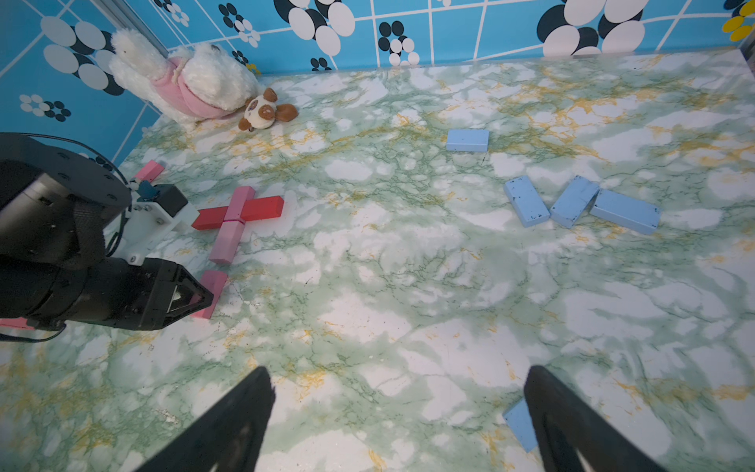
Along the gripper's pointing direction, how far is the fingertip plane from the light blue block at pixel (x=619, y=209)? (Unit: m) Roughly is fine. 0.22
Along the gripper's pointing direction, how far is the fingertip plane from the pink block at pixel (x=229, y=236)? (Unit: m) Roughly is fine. 0.29
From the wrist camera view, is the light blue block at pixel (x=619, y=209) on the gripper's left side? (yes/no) no
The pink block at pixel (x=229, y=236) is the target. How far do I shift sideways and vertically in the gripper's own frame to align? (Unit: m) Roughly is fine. left: 0.25, then down: 0.10
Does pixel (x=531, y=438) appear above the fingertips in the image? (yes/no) no
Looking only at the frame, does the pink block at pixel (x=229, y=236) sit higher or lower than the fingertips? higher
